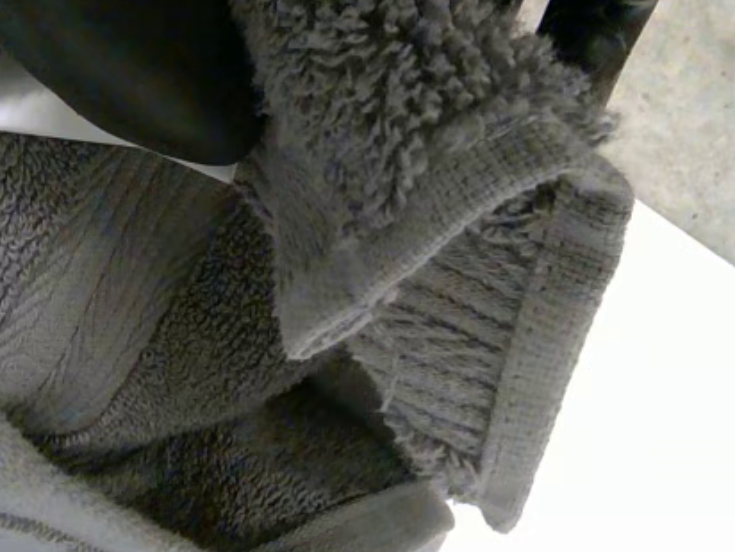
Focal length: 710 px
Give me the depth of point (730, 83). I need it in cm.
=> 65.2 cm
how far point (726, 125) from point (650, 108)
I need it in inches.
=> 2.6 in
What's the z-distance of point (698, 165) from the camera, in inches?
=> 27.1 in
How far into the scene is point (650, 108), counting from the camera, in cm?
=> 68.8 cm
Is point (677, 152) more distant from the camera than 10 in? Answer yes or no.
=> Yes
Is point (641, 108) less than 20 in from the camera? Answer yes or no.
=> No
